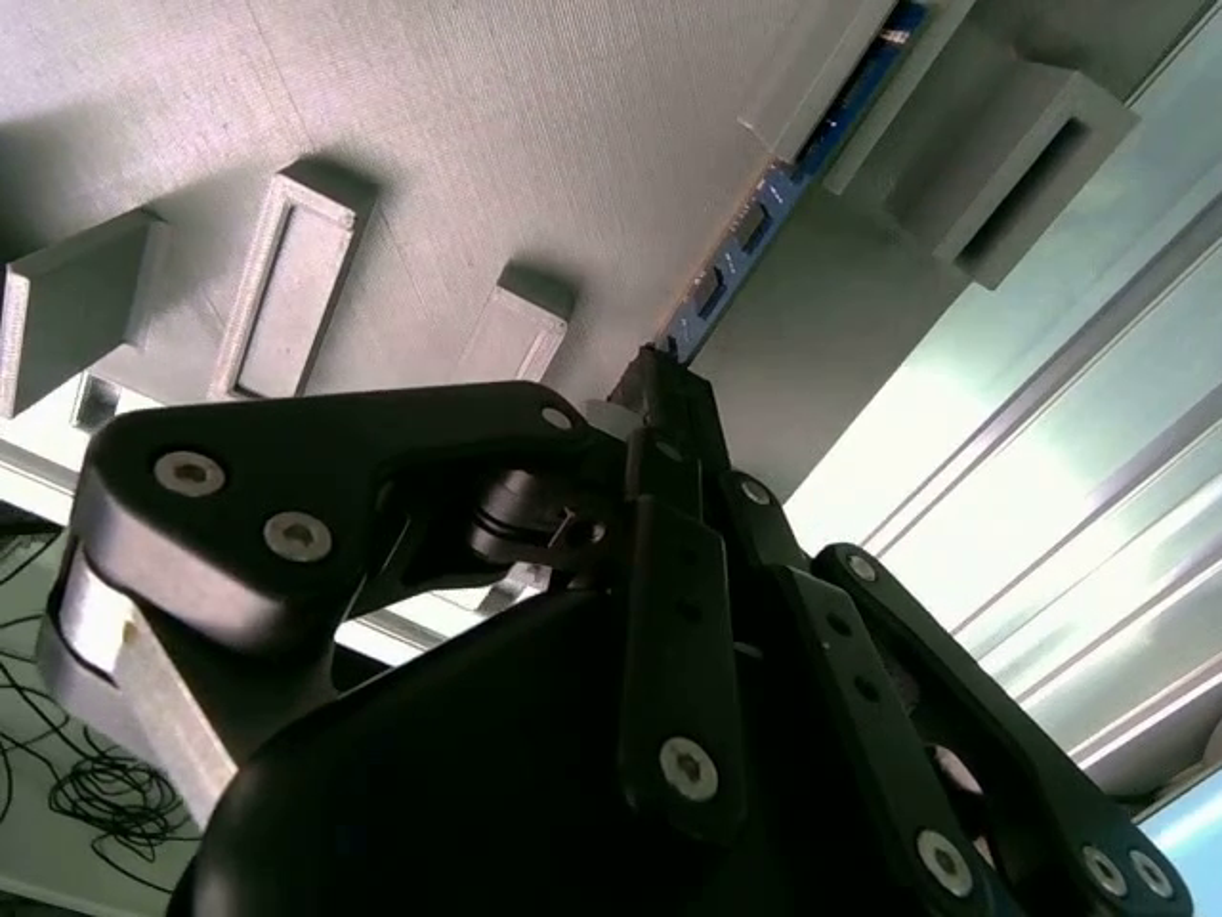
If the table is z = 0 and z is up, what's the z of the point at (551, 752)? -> 11.7 cm.
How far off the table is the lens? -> 15.7 cm.
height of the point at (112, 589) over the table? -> 10.8 cm.
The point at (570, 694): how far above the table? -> 11.0 cm.
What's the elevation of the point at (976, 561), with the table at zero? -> 0.0 cm.
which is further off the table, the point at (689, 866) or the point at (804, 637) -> The point at (689, 866).
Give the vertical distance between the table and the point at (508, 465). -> 7.3 cm.
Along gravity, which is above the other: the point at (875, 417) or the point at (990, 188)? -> The point at (990, 188).
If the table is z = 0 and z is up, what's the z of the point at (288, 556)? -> 10.5 cm.
